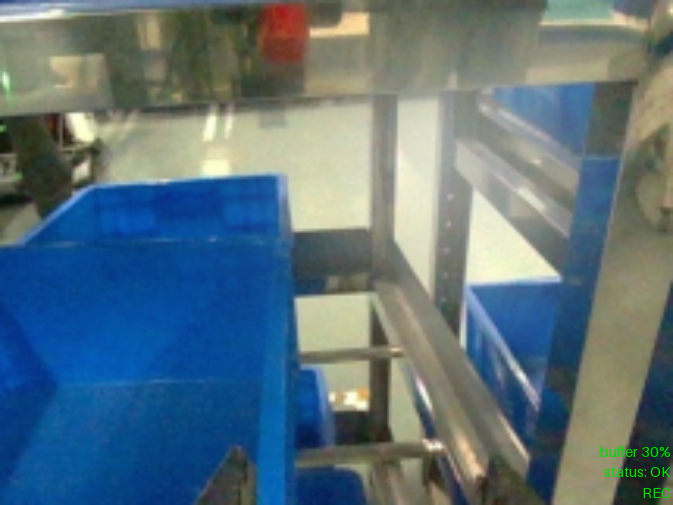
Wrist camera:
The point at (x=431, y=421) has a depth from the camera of 729 millimetres.
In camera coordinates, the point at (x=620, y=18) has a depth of 261 millimetres.
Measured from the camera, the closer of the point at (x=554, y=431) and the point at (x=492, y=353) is the point at (x=554, y=431).
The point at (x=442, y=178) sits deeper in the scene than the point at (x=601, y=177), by 723 millimetres.
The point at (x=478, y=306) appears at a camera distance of 1137 millimetres.
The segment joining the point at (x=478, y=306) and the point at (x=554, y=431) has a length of 750 millimetres.
